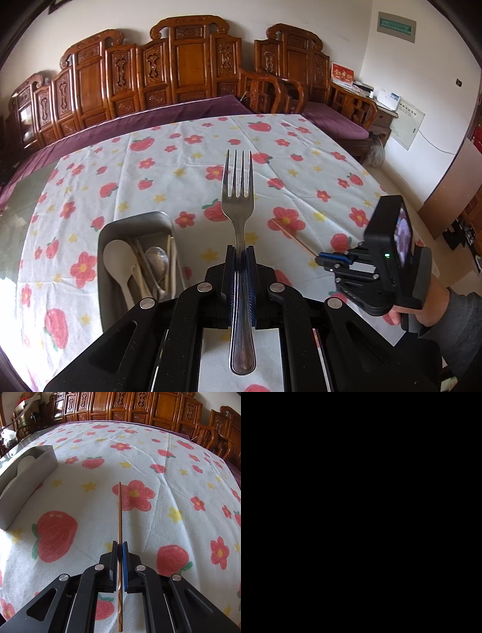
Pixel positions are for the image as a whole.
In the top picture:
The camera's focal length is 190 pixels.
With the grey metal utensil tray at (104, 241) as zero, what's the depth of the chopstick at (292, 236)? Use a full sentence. Relative to the grey metal utensil tray at (104, 241), the chopstick at (292, 236) is further back by 8.9 cm.
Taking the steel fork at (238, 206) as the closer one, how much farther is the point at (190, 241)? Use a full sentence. The point at (190, 241) is farther from the camera than the steel fork at (238, 206) by 13.7 cm.
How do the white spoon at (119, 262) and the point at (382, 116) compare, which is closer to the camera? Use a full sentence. The white spoon at (119, 262) and the point at (382, 116) differ in depth, and the closer of them is the white spoon at (119, 262).
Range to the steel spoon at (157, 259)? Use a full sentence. In camera coordinates, the steel spoon at (157, 259) has a depth of 24.1 cm.
